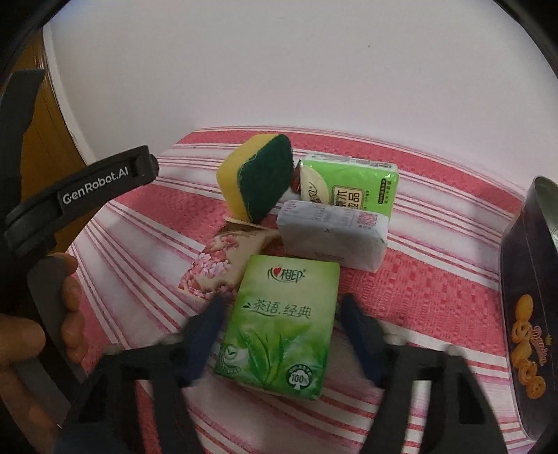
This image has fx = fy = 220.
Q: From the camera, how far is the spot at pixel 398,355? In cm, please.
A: 6 centimeters.
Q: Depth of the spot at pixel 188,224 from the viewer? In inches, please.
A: 7 inches.
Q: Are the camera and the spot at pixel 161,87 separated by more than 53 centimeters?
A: No.
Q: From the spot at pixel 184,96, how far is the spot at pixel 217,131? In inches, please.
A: 5 inches.
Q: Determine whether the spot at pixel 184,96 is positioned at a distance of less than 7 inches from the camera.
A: No.
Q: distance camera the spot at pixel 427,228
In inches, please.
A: 6 inches.
